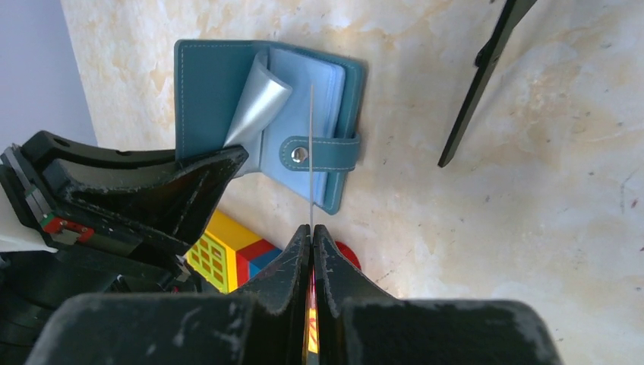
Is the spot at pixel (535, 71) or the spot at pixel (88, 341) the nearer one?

spot at pixel (88, 341)

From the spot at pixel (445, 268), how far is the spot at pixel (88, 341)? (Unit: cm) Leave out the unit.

18.9

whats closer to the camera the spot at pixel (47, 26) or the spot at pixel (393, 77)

spot at pixel (393, 77)

